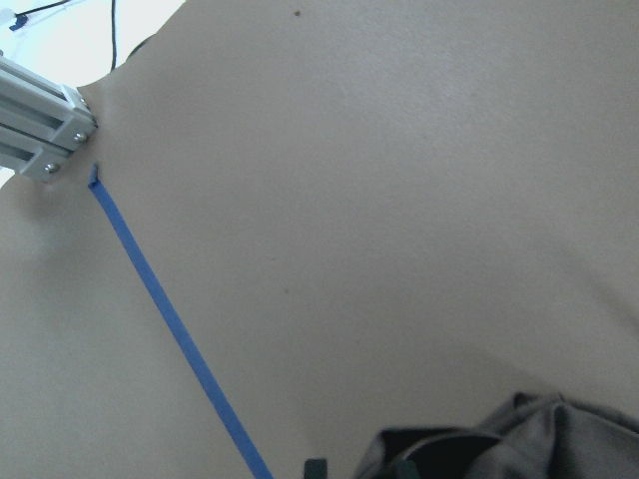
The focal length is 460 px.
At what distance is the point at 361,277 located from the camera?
25.9cm

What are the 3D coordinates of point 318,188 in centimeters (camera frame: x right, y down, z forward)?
(-0.2, -3.0, 27.7)

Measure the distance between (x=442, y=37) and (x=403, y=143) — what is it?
0.065m

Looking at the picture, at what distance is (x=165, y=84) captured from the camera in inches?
13.02

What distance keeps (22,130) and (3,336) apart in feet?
0.521

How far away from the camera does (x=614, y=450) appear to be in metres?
0.200

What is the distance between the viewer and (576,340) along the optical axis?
21.8 centimetres

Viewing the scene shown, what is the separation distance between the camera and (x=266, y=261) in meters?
0.281

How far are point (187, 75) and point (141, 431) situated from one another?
0.241m

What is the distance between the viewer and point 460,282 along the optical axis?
240 millimetres

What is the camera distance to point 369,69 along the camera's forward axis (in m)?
0.278

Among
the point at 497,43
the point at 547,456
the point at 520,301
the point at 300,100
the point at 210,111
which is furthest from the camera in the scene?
the point at 210,111

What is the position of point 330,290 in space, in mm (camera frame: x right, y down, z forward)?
(6, 30, 264)

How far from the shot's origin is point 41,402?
327 mm

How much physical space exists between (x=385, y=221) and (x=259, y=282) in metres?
0.086

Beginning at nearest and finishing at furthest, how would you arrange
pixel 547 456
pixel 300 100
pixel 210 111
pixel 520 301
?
1. pixel 547 456
2. pixel 520 301
3. pixel 300 100
4. pixel 210 111

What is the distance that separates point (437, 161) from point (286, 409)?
0.164 metres

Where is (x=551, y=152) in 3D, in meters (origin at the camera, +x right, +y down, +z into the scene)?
(0.118, -0.044, 0.235)

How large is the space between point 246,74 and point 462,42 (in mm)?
139

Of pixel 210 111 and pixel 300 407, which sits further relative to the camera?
pixel 210 111

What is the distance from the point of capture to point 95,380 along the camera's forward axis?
12.32 inches

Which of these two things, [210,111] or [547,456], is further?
[210,111]

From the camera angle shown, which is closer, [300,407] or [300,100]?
[300,407]
